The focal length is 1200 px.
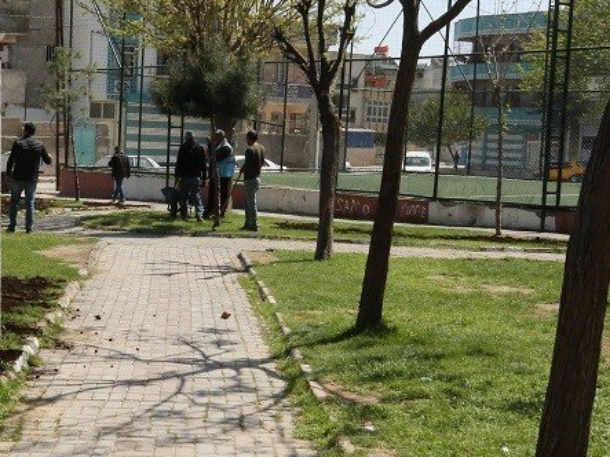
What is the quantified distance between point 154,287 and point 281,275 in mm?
1764

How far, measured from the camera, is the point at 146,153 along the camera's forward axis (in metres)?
40.6

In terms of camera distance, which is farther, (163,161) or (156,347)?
(163,161)

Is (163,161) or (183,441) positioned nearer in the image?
(183,441)

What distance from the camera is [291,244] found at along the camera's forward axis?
68.9 feet

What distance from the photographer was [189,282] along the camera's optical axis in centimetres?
1521

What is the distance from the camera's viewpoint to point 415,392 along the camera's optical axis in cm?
858

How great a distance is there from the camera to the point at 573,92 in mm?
29041

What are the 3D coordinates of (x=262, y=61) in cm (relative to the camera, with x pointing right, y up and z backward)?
(-105, 405, -2926)

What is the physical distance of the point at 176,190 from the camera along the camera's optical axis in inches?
1000

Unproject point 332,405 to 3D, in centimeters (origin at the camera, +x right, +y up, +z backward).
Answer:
(18, -121, -826)

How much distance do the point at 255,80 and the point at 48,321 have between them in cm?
1713

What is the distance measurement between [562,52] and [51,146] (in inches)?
1191

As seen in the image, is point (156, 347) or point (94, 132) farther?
point (94, 132)

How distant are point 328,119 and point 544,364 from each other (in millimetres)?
8441

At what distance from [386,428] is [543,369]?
2.22 meters

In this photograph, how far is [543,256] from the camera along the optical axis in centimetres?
2005

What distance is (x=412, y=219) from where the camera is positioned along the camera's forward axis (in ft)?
97.4

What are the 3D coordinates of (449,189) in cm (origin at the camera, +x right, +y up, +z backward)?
(402, 111, -3508)

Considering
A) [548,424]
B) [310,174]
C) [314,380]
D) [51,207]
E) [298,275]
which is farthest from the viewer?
[310,174]

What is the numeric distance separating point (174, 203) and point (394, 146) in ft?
49.5

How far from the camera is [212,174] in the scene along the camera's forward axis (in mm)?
24380

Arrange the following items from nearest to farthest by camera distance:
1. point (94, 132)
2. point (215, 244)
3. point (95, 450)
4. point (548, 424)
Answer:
point (548, 424)
point (95, 450)
point (215, 244)
point (94, 132)
